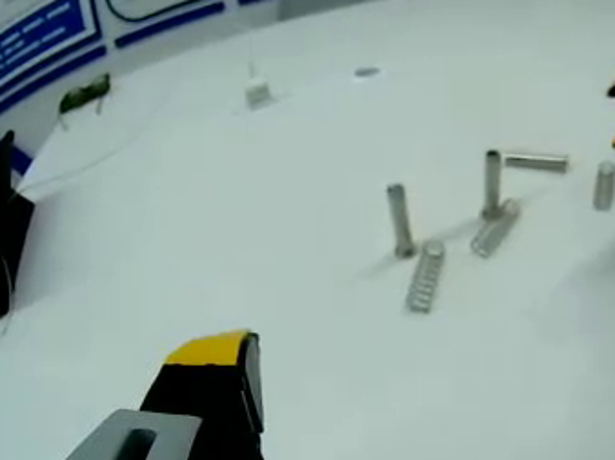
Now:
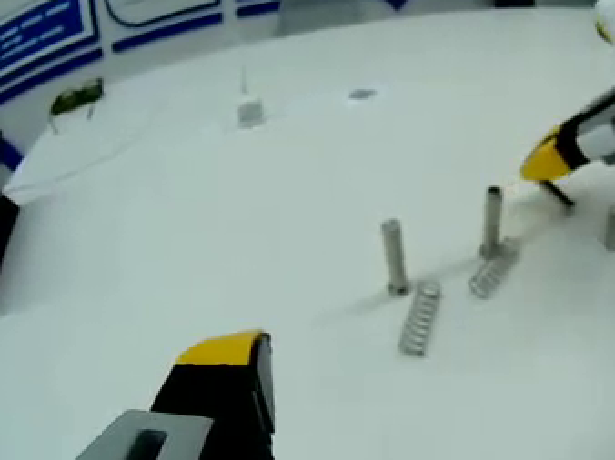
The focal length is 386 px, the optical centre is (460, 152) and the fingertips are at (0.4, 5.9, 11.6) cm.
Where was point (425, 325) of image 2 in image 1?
[430, 284]
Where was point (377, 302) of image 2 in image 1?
[384, 265]
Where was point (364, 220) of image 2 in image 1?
[370, 187]
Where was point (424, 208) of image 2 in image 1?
[428, 174]
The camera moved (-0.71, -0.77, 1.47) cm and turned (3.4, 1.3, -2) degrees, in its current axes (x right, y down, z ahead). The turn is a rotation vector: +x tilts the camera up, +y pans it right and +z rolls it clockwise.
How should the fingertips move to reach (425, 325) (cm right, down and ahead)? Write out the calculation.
Same point in image 1: (430, 284)
Lens distortion: too large to triangulate
Estimated depth ≈ 22.7 cm
Right of the camera ≈ -2.3 cm
Down from the camera ≈ 11.0 cm
Offset = (right, down, depth) - fingertips = (-2.3, 11.0, 22.7) - (0.4, 5.9, 11.6) = (-2.7, 5.1, 11.1) cm
Between the fingers? no
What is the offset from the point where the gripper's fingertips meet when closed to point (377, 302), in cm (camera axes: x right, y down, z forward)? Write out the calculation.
Same point in image 1: (384, 265)
Lens distortion: too large to triangulate
Estimated depth ≈ 24.3 cm
Right of the camera ≈ -5.6 cm
Down from the camera ≈ 10.2 cm
Offset = (right, down, depth) - fingertips = (-5.6, 10.2, 24.3) - (0.4, 5.9, 11.6) = (-6.0, 4.3, 12.7) cm
Between the fingers? no
